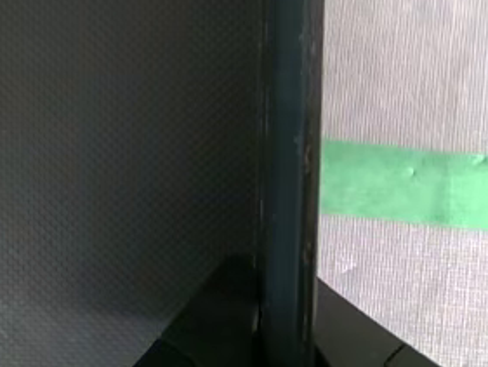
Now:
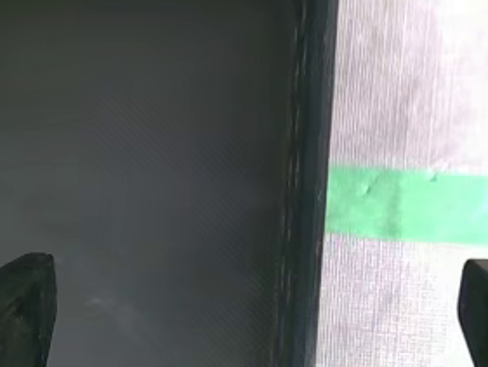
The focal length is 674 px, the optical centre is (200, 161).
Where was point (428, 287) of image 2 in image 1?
[477, 277]
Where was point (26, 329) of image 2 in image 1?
on the gripper
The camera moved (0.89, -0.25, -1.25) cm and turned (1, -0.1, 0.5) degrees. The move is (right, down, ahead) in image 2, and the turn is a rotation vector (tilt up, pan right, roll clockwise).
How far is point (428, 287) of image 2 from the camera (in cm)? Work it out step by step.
Match in image 1: (477, 277)
Lens distortion: small
Corrected for the turn = (477, 277) rotated by (-1, 0.1, -0.5) degrees = (480, 287)
Parallax in x = 480 - 428 = 52 px
Pixels from centre = 480 - 200 = 280 px
Depth = (focal length * move right - pixels from centre * move ahead) / parallax = (674 * 0.89 - 280 * (-1.25)) / 52 = (599.86 - (-350)) / 52 = 949.86 / 52 = 18.3 cm
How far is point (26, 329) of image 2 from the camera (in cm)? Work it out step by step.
Match in image 1: it moves with the camera, so can't triangulate
Estimated depth: about 9.1 cm
